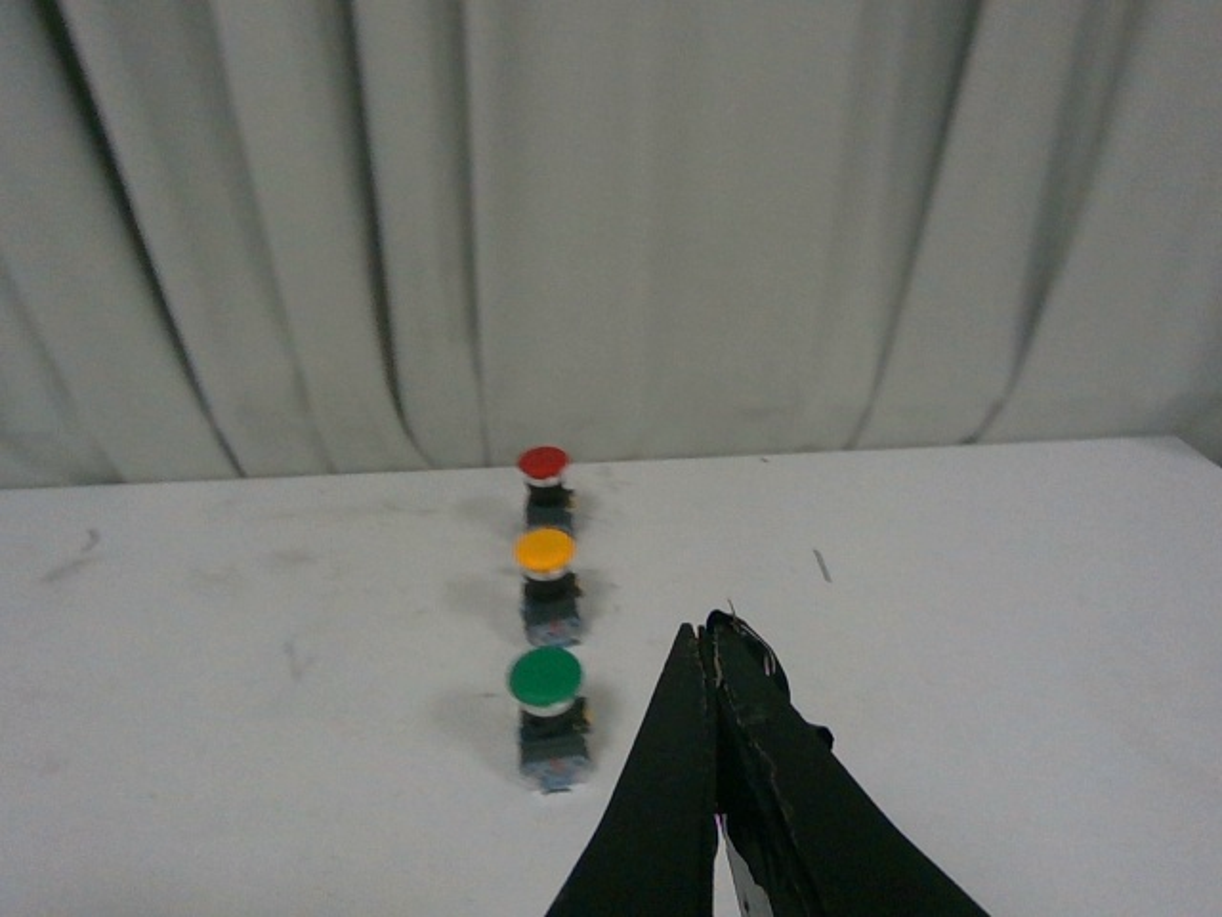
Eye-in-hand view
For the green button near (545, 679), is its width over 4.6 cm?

no

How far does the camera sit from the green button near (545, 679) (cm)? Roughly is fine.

That's 37 cm.

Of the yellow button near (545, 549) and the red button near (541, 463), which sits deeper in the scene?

The red button is more distant.

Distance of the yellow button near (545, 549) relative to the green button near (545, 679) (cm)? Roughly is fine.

I'd say 11 cm.

